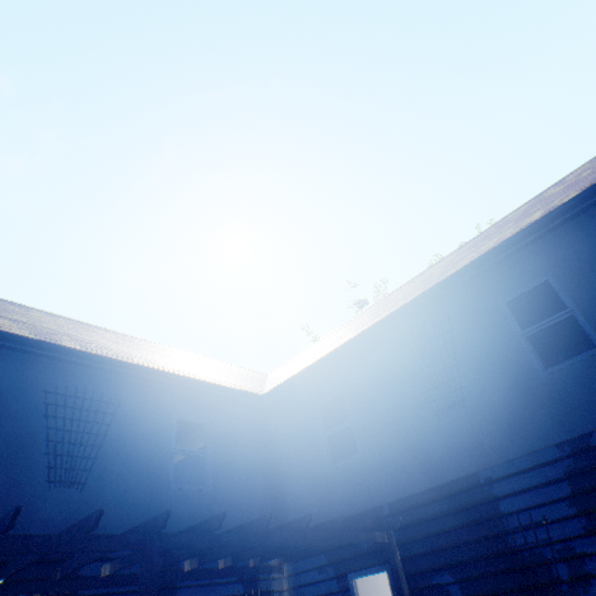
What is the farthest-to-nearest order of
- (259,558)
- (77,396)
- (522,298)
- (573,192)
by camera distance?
(522,298), (259,558), (77,396), (573,192)

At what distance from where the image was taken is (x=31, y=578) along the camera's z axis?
257 inches

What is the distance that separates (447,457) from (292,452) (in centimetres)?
417

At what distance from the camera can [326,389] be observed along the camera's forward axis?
34.2ft

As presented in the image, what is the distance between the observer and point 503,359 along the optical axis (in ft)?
24.8

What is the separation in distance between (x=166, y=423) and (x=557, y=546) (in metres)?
7.54

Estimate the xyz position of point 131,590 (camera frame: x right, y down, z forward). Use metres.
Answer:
(-2.90, 5.06, 7.39)

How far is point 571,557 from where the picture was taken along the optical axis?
20.0 feet

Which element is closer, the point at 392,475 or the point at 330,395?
the point at 392,475

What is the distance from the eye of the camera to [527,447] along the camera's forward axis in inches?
271

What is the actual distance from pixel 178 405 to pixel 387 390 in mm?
4934

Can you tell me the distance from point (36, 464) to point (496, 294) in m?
9.01

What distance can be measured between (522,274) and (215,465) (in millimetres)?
7841

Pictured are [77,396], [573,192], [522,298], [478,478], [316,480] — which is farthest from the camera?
[522,298]

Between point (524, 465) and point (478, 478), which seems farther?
point (478, 478)

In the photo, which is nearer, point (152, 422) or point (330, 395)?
point (152, 422)

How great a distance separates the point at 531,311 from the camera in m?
14.8

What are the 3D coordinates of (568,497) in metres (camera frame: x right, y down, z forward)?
(3.99, 2.92, 6.31)

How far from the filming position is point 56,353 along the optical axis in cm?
822

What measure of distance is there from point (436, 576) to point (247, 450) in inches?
199

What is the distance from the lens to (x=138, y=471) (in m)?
8.48

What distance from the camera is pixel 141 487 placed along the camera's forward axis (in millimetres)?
8385

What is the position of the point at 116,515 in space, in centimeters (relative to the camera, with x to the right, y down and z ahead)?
(-338, 402, 781)
